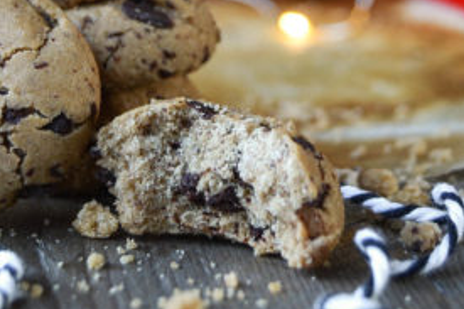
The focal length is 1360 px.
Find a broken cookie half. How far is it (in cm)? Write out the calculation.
Pixel: (221, 179)
Edges: (97, 140), (343, 215)
Span in pixels = √((343 - 97)² + (215 - 140)²) = 257 px
Real span ≈ 5.7 cm
Depth = focal length × real span / span in pixels = 1360 × 5.7 / 257 = 30.2 cm
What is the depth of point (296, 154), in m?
0.29
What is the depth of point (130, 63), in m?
0.33
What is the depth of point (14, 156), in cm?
30.0
